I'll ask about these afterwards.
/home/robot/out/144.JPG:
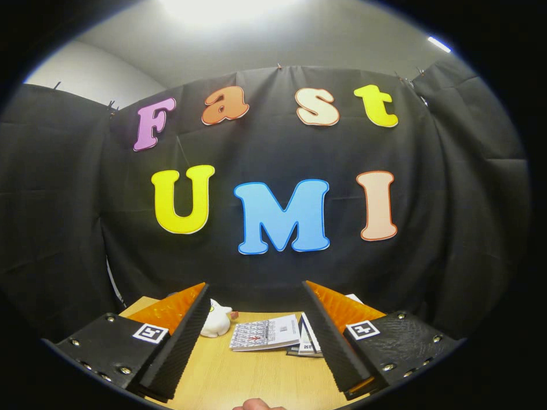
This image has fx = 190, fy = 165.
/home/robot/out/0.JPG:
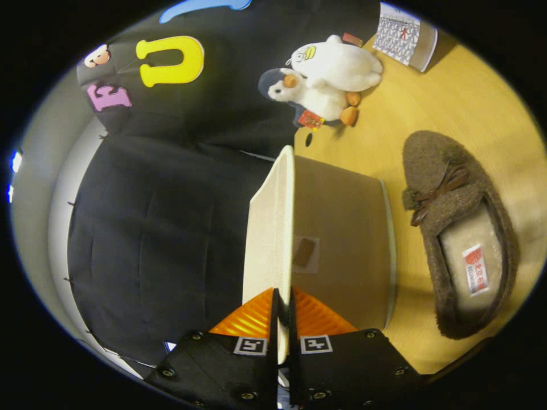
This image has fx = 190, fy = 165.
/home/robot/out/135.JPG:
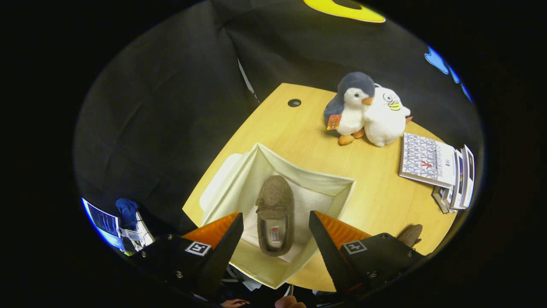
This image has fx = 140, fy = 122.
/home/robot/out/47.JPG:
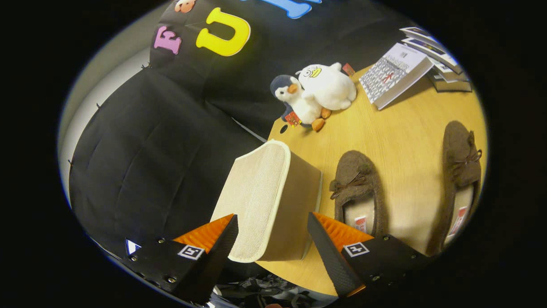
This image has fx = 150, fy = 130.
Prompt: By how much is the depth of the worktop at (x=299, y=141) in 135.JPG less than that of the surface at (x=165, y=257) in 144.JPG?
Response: 319 millimeters.

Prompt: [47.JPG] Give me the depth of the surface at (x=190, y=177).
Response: 821 millimeters.

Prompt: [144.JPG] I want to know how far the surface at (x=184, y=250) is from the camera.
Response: 744 millimeters.

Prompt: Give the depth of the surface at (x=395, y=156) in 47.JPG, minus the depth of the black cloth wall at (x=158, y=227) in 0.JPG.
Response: -605 millimeters.

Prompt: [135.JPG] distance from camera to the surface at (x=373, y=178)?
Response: 327 millimeters.

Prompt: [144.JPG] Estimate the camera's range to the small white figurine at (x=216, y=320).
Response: 538 millimeters.

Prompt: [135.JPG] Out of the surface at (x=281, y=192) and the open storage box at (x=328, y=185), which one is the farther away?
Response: The surface at (x=281, y=192).

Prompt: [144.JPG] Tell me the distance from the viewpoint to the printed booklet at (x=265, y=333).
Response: 503 millimeters.

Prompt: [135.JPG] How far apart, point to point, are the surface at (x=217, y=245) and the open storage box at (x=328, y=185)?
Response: 215 millimeters.

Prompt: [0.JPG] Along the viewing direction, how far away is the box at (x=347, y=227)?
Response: 187 millimeters.

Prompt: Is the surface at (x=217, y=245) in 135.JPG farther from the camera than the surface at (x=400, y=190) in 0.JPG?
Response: No.

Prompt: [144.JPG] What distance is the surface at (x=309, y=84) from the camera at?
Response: 673 millimeters.

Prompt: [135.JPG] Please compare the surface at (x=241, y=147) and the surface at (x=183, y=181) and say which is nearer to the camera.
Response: The surface at (x=241, y=147).

